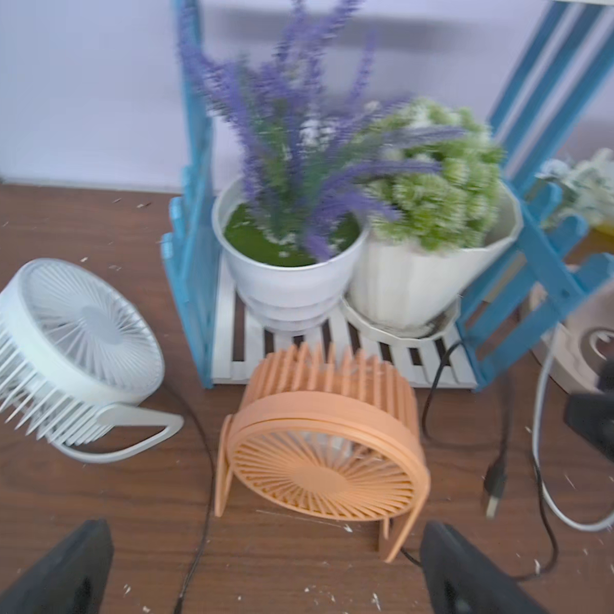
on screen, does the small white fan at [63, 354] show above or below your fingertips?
In the camera image, the small white fan at [63, 354] is above the fingertips.
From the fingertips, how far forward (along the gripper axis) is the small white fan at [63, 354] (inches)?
5.2 in in the pointing direction.
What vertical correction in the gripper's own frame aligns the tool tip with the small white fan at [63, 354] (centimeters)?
Move the gripper 3.4 cm down.
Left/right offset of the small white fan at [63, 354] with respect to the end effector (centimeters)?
13.2 cm to the left, approximately.
